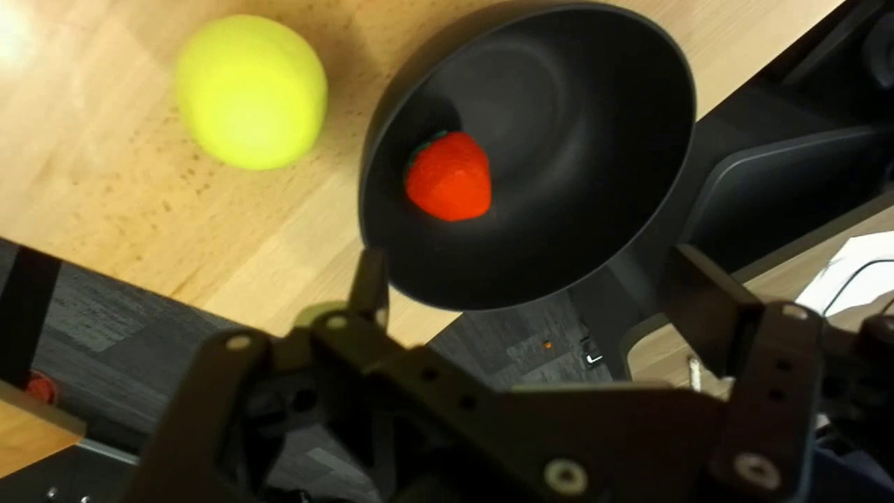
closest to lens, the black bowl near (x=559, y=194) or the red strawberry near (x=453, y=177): The red strawberry
